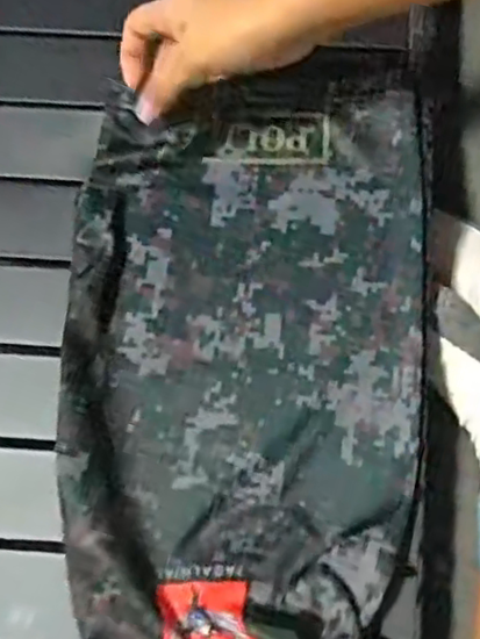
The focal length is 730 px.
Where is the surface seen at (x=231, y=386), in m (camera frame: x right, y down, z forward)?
(-0.004, 0.041, 0.461)

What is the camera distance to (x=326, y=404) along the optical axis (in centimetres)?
44.6

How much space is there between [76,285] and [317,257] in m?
0.154

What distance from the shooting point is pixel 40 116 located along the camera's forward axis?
52.6 cm

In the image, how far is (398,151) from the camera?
0.486m

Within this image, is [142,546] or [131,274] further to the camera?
[131,274]

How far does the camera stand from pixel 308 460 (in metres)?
0.443

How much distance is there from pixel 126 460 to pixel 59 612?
0.091 metres

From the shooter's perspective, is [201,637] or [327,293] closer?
[201,637]

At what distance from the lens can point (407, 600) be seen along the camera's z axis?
419mm

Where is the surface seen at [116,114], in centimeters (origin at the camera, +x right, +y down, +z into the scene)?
(-8.3, -14.2, 51.0)

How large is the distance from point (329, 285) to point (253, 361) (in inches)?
2.76

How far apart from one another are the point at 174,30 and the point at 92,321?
18.3 cm

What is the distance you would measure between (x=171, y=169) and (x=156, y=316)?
0.106 meters

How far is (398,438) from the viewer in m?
0.439

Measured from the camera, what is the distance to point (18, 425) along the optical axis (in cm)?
46.9

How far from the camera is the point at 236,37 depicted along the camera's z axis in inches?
16.11

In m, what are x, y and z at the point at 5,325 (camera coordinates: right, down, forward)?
(-0.150, 0.003, 0.493)

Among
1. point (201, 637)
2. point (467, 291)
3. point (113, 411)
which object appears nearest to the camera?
point (201, 637)

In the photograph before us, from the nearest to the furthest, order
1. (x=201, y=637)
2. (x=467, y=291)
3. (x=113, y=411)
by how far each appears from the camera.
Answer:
1. (x=201, y=637)
2. (x=113, y=411)
3. (x=467, y=291)

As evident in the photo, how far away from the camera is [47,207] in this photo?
0.508 metres

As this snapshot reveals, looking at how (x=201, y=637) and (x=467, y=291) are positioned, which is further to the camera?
(x=467, y=291)

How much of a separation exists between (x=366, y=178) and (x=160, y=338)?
0.175 m
